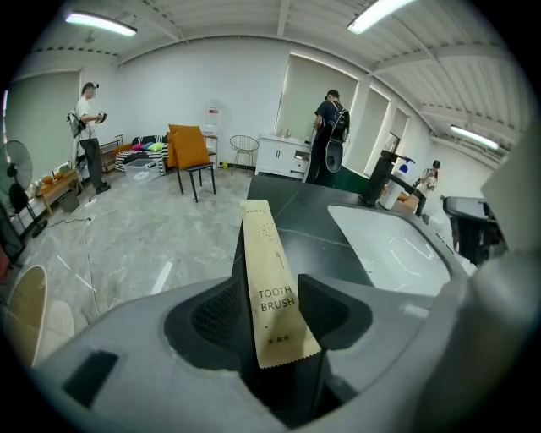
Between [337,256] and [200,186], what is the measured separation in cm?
205.8

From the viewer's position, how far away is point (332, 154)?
171.9 cm

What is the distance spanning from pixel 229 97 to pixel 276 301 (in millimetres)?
2955

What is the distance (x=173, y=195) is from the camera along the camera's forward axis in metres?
1.500

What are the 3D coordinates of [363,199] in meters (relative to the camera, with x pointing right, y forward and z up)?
(0.322, 0.383, 0.049)

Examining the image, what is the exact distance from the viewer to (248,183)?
2.104 metres

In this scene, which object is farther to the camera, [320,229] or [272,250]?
[320,229]

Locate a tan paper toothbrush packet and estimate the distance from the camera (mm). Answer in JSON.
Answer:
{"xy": [268, 288], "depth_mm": 113}

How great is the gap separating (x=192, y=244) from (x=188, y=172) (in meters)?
1.766

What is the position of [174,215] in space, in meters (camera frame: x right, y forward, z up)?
(-1.075, 1.236, -0.021)

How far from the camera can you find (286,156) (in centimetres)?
210.9

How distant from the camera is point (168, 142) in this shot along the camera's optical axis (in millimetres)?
1071

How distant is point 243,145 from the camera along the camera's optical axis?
238.2 cm

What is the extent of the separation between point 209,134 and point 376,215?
2.679m

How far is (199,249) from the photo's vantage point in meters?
0.983

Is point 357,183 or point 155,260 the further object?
point 357,183

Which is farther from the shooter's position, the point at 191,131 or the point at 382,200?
the point at 191,131

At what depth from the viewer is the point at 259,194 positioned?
28.6cm
